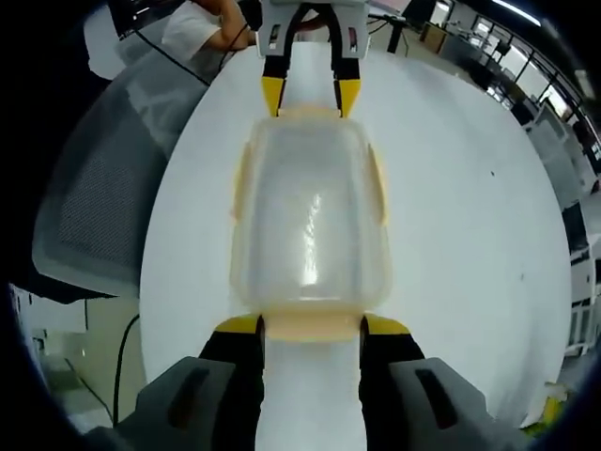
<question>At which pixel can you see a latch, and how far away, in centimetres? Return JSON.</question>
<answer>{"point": [310, 324], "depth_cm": 11}</answer>
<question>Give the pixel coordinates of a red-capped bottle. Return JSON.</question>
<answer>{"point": null}</answer>
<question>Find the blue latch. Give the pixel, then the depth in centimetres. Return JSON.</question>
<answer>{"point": null, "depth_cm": null}</answer>
